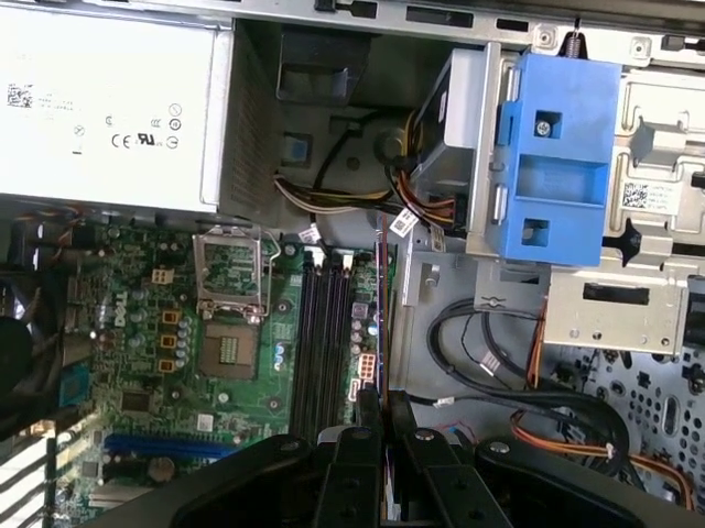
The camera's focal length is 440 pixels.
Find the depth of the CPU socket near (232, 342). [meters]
The CPU socket near (232, 342) has a depth from the camera of 0.327 meters.

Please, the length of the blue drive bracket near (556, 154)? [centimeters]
Measured along its longest side, the blue drive bracket near (556, 154) is about 8.1 centimeters.

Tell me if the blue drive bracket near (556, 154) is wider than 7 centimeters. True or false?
false

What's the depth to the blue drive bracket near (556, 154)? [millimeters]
Relative to the camera, the blue drive bracket near (556, 154) sits at a depth of 172 millimeters.

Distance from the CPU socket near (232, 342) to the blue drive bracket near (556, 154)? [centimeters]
Straight-line distance, the blue drive bracket near (556, 154) to the CPU socket near (232, 342): 25.2 centimeters.

